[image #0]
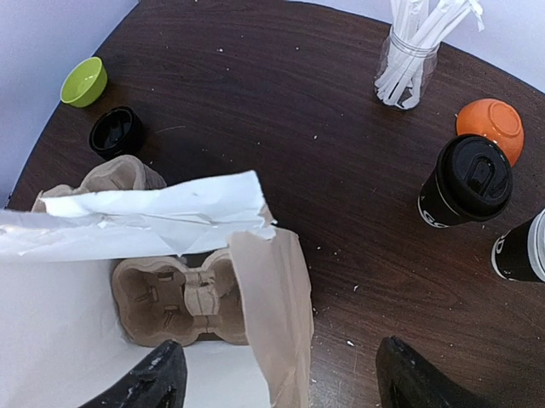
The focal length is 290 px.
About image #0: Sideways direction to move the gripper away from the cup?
left

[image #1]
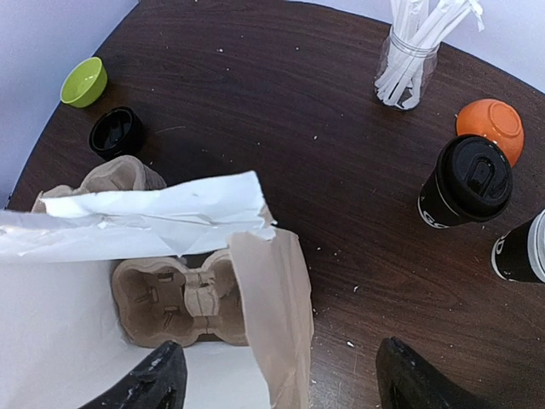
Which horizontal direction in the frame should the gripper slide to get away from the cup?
left

